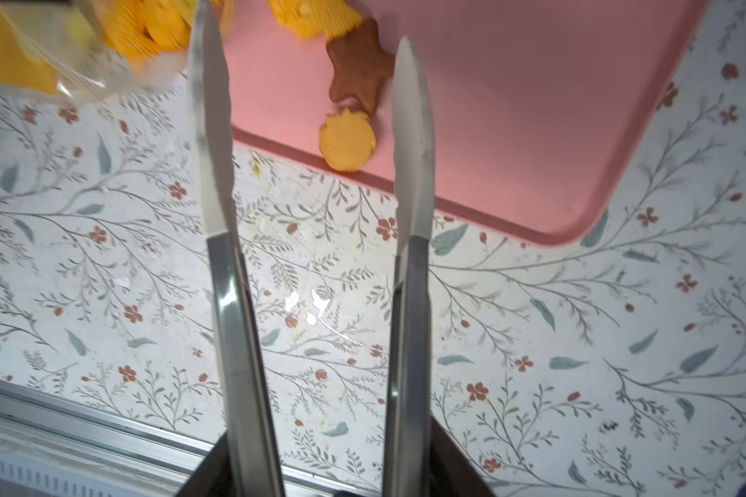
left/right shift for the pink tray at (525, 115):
0.13 meters right
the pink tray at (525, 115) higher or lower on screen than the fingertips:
higher
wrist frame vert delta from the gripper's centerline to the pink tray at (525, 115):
0.08 meters up
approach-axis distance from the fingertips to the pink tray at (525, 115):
0.17 meters
